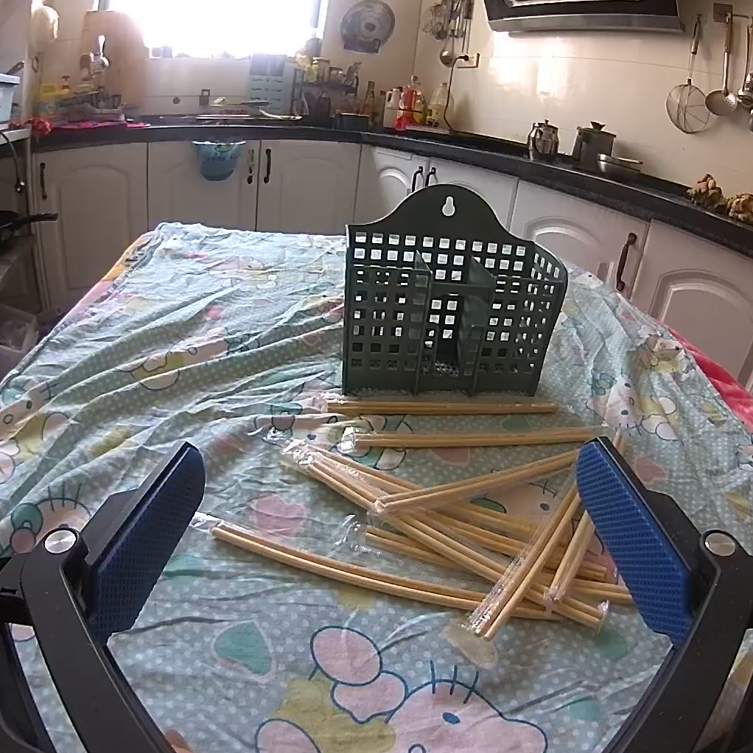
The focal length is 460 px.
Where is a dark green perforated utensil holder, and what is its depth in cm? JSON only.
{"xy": [455, 303], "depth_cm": 35.1}
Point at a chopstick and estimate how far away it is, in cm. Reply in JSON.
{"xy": [561, 435], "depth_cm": 33.3}
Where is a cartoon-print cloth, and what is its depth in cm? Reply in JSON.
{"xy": [303, 685], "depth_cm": 14.9}
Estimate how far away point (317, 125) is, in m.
1.914
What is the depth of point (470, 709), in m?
0.142
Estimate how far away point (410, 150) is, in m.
1.460
